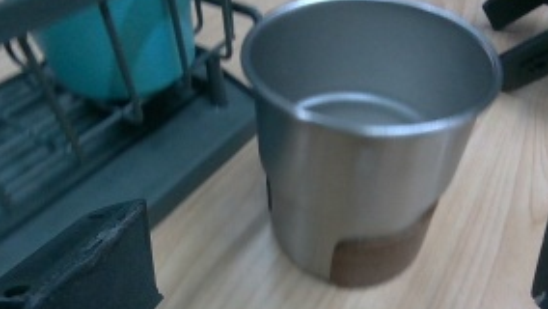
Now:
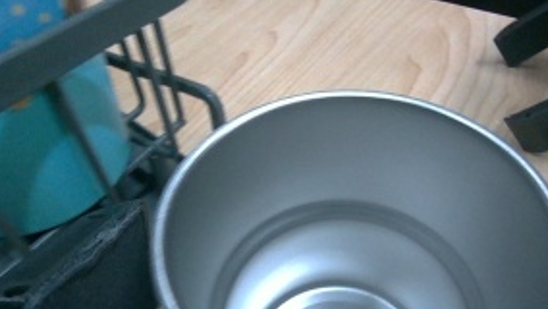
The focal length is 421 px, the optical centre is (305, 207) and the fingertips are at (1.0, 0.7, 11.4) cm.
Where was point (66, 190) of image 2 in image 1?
[159, 64]
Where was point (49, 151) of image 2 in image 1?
[153, 29]
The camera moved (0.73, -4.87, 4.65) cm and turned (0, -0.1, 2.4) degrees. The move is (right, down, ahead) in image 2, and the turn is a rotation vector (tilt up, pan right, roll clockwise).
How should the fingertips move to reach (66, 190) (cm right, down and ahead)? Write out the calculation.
Same point in image 1: (159, 64)
Lens distortion: small
Without the rotation = (159, 64) rotated by (0, 0.1, -2.4) degrees = (154, 70)
Disparity in y = 70 - 190 = -120 px
Pixels from centre = 70 - 207 = -137 px
Depth = (focal length * move down - pixels from centre * move ahead) / disparity = (421 * (-4.87) - (-137) * 4.65) / (-120) = (-2050.27 - (-637.05)) / (-120) = -1413.22 / (-120) = 11.8 cm
Right of the camera = (x - centre x) * depth / focal length = (66 - 305) * 11.8 / 421 = -6.7 cm
Down from the camera = (y - centre y) * depth / focal length = (190 - 207) * 11.8 / 421 = -0.5 cm
Offset = (right, down, depth) - fingertips = (-6.7, -0.5, 11.8) - (1.0, 0.7, 11.4) = (-7.7, -1.2, 0.4) cm
Between the fingers? no
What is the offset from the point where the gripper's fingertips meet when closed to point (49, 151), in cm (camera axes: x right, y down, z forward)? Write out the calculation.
Same point in image 1: (153, 29)
Lens distortion: small
Without the rotation = (153, 29) rotated by (0, 0.1, -2.4) degrees = (147, 36)
Disparity in y = 36 - 151 = -115 px
Pixels from centre = 36 - 207 = -171 px
Depth = (focal length * move down - pixels from centre * move ahead) / disparity = (421 * (-4.87) - (-171) * 4.65) / (-115) = (-2050.27 - (-795.15)) / (-115) = -1255.12 / (-115) = 10.9 cm
Right of the camera = (x - centre x) * depth / focal length = (49 - 305) * 10.9 / 421 = -6.6 cm
Down from the camera = (y - centre y) * depth / focal length = (151 - 207) * 10.9 / 421 = -1.4 cm
Offset = (right, down, depth) - fingertips = (-6.6, -1.4, 10.9) - (1.0, 0.7, 11.4) = (-7.6, -2.1, -0.5) cm
Between the fingers? no
